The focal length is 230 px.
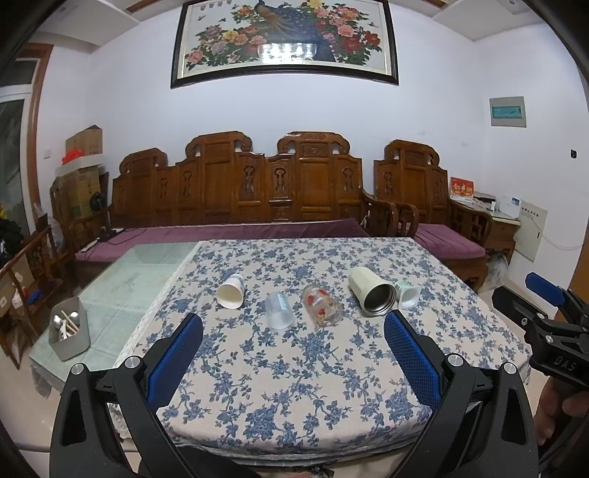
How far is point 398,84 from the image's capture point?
131.3 cm

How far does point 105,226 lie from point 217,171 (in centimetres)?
112.7

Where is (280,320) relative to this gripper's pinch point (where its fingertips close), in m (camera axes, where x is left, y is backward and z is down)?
(0.029, -0.344, 0.119)

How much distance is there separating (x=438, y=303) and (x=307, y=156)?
51.93 inches

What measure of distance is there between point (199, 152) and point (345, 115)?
44.56 inches

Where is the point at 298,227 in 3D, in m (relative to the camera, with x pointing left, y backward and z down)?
(-0.029, -1.455, -0.147)

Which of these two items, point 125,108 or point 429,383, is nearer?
point 429,383

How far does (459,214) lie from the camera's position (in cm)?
140.2

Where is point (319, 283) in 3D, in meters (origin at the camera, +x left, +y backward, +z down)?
(-0.074, -0.652, 0.097)

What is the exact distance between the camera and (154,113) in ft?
4.442

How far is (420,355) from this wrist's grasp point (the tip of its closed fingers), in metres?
0.077

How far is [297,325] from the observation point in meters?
0.490

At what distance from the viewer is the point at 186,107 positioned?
4.482 ft

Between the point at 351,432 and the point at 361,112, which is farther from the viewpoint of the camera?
the point at 361,112

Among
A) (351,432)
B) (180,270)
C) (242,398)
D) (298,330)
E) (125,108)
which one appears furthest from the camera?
(125,108)

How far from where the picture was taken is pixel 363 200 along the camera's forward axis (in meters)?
1.499

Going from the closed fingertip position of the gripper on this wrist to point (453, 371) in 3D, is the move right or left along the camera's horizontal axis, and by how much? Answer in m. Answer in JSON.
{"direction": "right", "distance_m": 0.059}

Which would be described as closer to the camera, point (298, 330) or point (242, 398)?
point (242, 398)

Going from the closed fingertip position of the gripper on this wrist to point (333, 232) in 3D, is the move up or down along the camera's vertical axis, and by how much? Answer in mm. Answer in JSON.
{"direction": "up", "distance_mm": 138}

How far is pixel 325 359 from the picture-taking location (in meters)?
0.399

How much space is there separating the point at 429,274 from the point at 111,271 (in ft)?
3.922

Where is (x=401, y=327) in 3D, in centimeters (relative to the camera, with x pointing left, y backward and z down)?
(-5.1, -9.4, 3.7)

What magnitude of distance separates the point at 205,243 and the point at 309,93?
1.301 metres

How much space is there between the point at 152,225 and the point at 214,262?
1.208m

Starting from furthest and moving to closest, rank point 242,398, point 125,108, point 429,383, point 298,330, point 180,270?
point 125,108
point 180,270
point 298,330
point 242,398
point 429,383

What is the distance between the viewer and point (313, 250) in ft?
2.844

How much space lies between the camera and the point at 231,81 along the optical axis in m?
1.310
